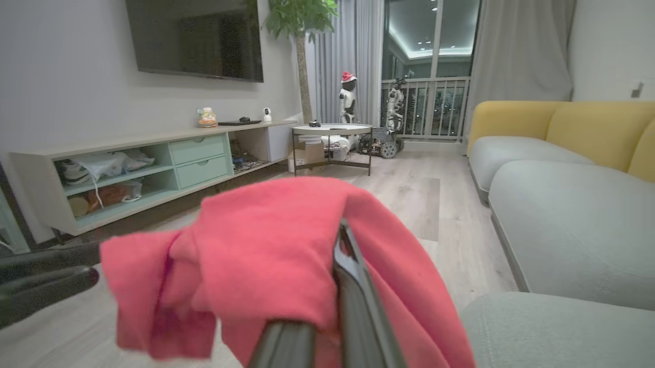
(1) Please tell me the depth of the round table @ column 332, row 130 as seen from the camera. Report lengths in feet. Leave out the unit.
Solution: 7.5
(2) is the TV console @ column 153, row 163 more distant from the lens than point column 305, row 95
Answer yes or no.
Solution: no
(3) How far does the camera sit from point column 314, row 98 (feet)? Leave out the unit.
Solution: 11.3
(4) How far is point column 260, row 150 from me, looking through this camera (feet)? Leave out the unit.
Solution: 7.6
